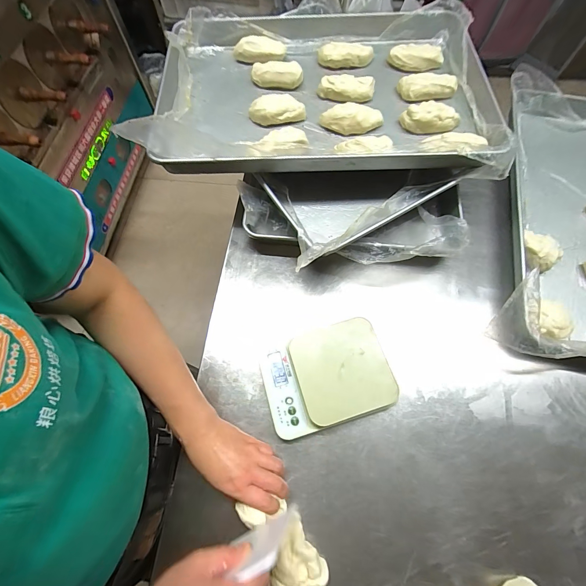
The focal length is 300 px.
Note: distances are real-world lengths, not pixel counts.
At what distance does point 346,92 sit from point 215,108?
0.851 ft

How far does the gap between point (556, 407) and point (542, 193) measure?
1.527 ft

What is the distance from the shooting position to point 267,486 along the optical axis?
0.39m

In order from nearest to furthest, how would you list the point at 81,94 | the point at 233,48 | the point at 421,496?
the point at 421,496 → the point at 233,48 → the point at 81,94

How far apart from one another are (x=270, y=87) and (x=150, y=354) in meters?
0.56

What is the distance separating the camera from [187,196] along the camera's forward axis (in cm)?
170.9

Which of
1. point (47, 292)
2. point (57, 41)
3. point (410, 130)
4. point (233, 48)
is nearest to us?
point (47, 292)

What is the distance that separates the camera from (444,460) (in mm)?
448

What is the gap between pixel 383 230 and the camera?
1.985 ft

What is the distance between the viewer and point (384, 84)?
2.050ft

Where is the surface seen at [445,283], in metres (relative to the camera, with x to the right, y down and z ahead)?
(0.283, -0.018, 0.565)

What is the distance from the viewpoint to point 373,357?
0.47 m

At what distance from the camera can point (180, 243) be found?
1627 millimetres

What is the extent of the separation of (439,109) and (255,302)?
478 mm

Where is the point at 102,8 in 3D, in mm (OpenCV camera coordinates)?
(-803, -1197, 1281)

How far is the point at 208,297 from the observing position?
1.56m

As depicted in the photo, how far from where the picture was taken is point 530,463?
17.58 inches

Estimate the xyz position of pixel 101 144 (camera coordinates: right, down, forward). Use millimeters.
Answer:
(-860, -665, 1365)

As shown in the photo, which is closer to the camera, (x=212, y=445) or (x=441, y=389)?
(x=212, y=445)

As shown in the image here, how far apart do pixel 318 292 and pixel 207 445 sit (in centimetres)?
30.1

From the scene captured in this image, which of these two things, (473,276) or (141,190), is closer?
(473,276)

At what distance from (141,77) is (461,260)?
191.8 cm
